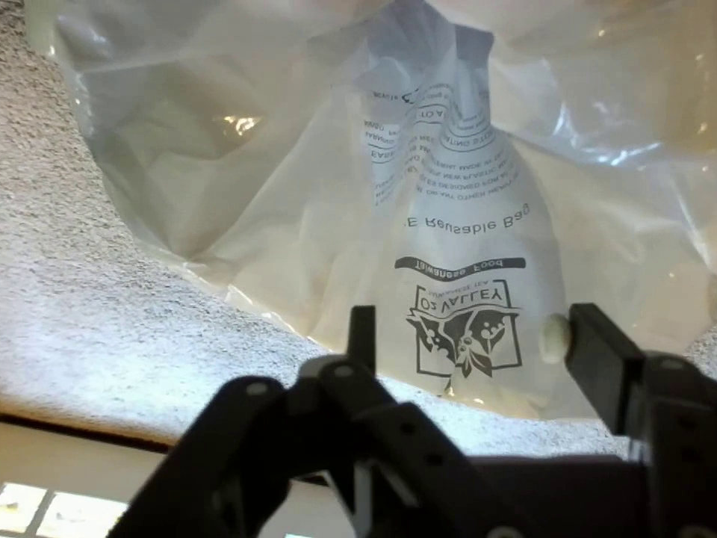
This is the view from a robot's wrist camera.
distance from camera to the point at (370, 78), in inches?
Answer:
The depth is 15.6in.
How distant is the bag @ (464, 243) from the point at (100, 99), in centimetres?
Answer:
approx 22.1cm
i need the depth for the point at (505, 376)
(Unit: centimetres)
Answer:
It's about 27.9cm away.
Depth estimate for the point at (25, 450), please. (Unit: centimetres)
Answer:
Maybe 243.2cm.
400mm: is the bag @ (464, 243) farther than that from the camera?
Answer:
Nope
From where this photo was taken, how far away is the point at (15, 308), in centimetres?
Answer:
It's roughly 173.4cm from the lens.
